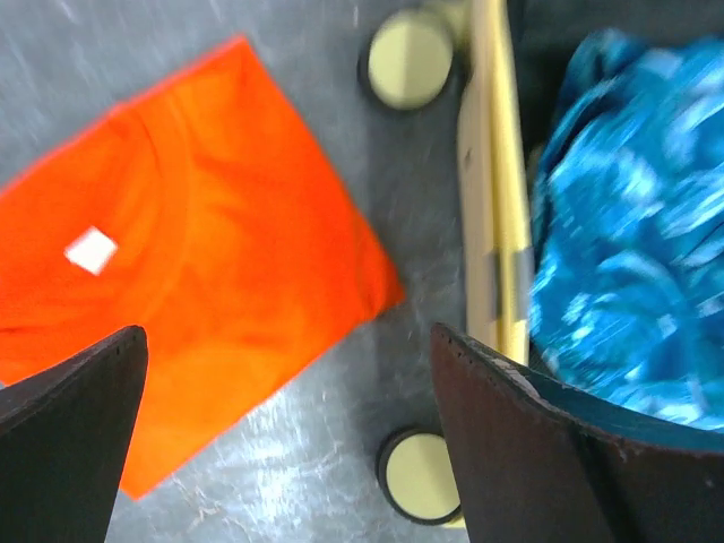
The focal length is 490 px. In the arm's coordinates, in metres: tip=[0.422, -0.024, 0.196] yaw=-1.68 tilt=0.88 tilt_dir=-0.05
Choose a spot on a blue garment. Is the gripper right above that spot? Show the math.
Blue garment: at (649, 191)
Where the gripper would land: (306, 301)
Gap right in the image ~ 0.187 m
Gap up in the image ~ 0.061 m
Image right, in the arm's axes = (cos(yaw), sin(yaw)) = (cos(-1.68), sin(-1.68)) = (-0.109, -0.994)
Image up, in the arm's axes = (-sin(yaw), cos(yaw)) = (0.994, -0.109)
Move = gap right * image right + gap up * image up = 0.187 * (-0.109, -0.994) + 0.061 * (0.994, -0.109) = (0.040, -0.193) m
Goal = tip + move = (0.422, -0.024) + (0.040, -0.193) = (0.462, -0.217) m
Length of the move = sqrt(0.040**2 + (-0.193)**2) = 0.197 m
Lined up (within 0.02 m)? 0.197 >= 0.02, so no
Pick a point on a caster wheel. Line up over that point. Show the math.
Caster wheel: at (406, 59)
Where the gripper would land: (306, 301)
Gap right in the image ~ 0.058 m
Gap up in the image ~ 0.138 m
Image right, in the arm's axes = (cos(yaw), sin(yaw)) = (cos(-1.68), sin(-1.68)) = (-0.109, -0.994)
Image up, in the arm's axes = (-sin(yaw), cos(yaw)) = (0.994, -0.109)
Move = gap right * image right + gap up * image up = 0.058 * (-0.109, -0.994) + 0.138 * (0.994, -0.109) = (0.131, -0.073) m
Goal = tip + move = (0.422, -0.024) + (0.131, -0.073) = (0.553, -0.097) m
Length of the move = sqrt(0.131**2 + (-0.073)**2) = 0.150 m
Lined up to begin with (within 0.02 m)? 0.150 >= 0.02, so no
